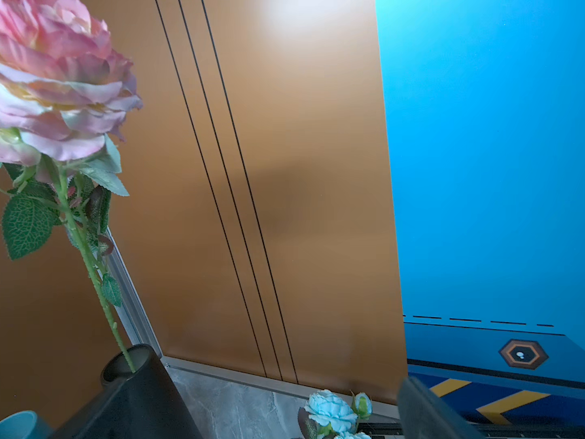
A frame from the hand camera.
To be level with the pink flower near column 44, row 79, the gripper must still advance 2.4 inches.
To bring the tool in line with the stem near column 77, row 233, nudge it left.
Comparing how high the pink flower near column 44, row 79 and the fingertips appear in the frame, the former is higher.
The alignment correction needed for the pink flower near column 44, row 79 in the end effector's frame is 3.6 inches to the left and 3.6 inches up.
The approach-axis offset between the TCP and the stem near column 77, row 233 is 5.4 inches.
